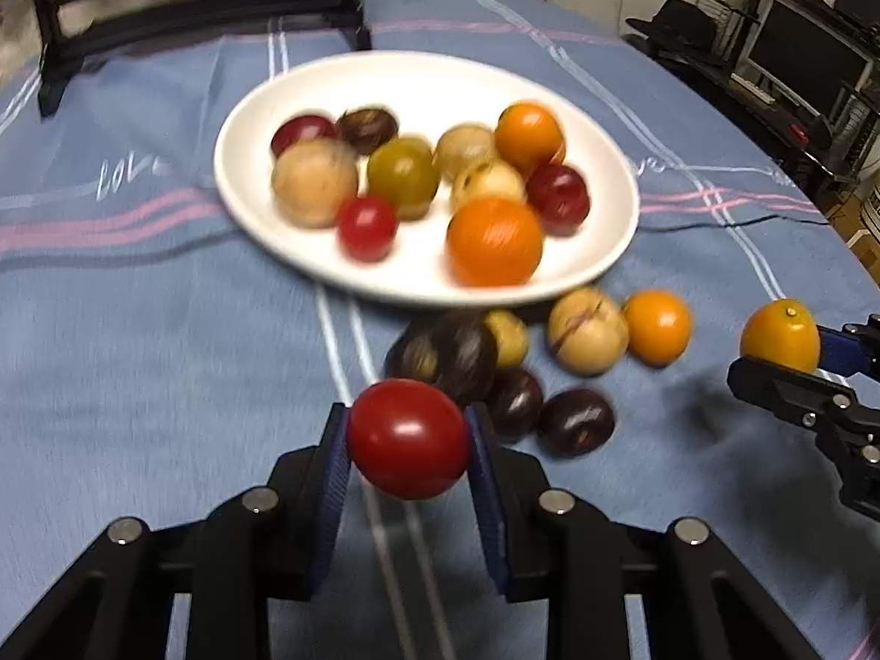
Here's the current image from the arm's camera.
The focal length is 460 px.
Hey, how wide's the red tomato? about 3.0 cm
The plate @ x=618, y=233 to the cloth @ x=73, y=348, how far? about 28.5 cm
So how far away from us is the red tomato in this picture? about 10.0 cm
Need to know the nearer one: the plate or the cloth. the cloth
